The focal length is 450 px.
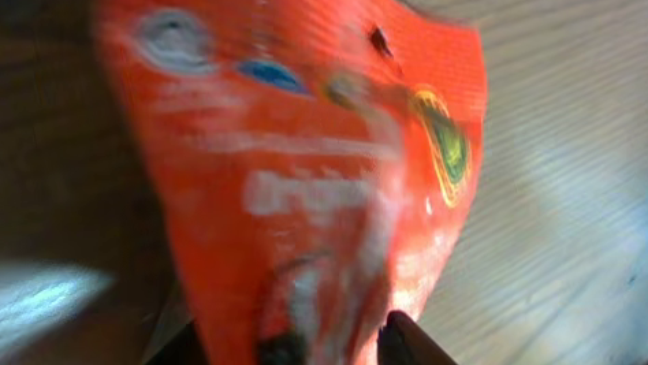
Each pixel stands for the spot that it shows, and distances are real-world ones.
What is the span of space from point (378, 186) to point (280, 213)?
2.3 cm

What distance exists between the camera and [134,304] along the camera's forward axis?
0.349 feet

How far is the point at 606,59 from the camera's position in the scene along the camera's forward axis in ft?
0.592

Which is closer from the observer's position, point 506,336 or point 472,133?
point 472,133

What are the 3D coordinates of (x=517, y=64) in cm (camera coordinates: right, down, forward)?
(6.4, -3.9, 15.1)

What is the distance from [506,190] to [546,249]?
60 mm

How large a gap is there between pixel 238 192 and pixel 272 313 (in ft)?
0.071

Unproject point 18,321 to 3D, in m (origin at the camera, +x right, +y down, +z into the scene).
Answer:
(-0.066, 0.030, 0.092)

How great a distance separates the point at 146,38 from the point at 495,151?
0.128 meters

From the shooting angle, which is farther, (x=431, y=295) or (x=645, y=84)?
(x=645, y=84)

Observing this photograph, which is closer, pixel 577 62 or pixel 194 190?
pixel 194 190

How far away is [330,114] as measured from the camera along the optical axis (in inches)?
3.58

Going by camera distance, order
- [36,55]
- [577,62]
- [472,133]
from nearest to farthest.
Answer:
[36,55] → [472,133] → [577,62]

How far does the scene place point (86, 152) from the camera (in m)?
0.087

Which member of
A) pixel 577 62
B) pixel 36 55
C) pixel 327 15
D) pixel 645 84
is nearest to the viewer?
pixel 36 55

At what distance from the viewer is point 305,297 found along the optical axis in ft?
0.258

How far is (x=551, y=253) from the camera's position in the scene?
22.2 centimetres

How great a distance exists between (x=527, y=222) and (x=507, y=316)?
5.6 cm

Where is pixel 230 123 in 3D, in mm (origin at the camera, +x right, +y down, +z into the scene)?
(-17, -11, 81)

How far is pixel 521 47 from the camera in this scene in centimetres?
14.9

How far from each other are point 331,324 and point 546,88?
130 millimetres

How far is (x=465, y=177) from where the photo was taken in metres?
0.146

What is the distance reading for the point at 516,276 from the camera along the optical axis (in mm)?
212
